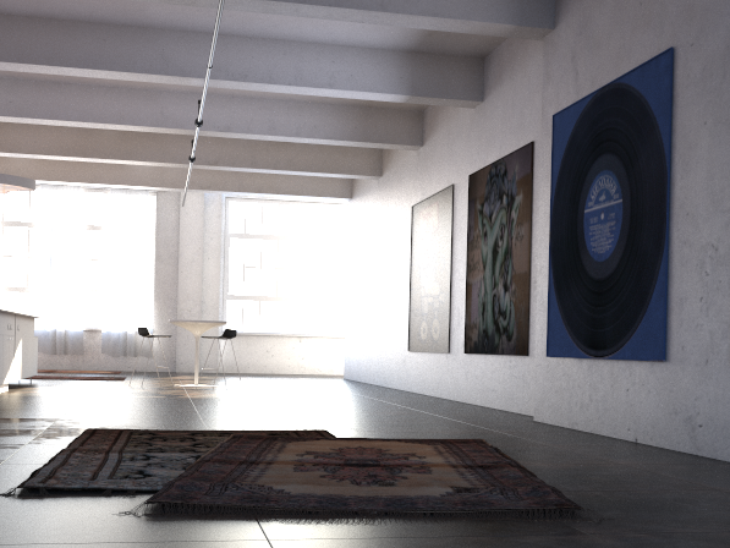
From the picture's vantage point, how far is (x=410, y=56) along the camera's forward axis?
1237 centimetres

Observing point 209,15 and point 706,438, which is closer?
point 706,438

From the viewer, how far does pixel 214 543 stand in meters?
3.37

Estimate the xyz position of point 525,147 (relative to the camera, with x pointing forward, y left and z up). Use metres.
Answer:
(10.93, -1.61, 1.27)

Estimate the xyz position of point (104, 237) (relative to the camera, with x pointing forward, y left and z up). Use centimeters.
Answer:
(2289, 539, 73)

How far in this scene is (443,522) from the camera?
12.6ft

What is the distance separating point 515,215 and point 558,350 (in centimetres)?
238

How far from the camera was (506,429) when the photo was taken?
27.7ft

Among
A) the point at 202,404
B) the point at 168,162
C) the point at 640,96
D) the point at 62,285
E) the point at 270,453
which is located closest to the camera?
the point at 270,453

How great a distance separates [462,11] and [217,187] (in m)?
11.6

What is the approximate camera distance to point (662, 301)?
723cm

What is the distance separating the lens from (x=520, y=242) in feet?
35.9

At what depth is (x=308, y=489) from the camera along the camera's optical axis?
175 inches

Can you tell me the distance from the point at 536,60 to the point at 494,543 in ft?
26.2

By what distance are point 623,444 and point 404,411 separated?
11.8ft

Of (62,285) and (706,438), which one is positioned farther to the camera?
(62,285)

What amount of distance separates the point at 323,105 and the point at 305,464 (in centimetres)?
1027

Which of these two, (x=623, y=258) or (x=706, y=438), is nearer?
(x=706, y=438)

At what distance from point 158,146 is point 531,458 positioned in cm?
1244

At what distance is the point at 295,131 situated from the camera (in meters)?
15.0

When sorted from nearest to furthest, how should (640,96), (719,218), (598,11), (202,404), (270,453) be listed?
(270,453) → (719,218) → (640,96) → (598,11) → (202,404)

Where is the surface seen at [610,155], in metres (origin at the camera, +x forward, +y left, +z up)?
(8.22, -1.87, 0.90)

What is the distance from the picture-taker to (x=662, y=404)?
7170 millimetres
